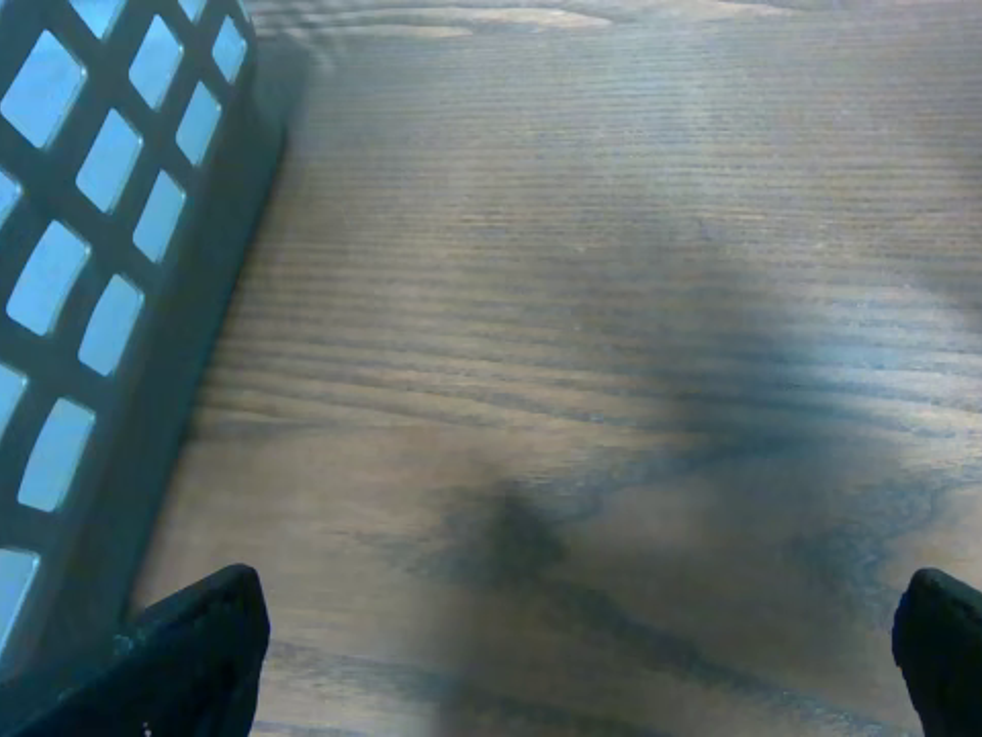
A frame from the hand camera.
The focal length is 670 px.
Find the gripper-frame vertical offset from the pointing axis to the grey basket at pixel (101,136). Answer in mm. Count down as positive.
-52

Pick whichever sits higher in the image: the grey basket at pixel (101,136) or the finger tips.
the grey basket at pixel (101,136)

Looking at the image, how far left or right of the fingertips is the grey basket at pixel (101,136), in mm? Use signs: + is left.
117

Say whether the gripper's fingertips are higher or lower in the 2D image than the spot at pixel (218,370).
lower

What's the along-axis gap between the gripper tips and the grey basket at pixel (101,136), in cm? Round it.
10

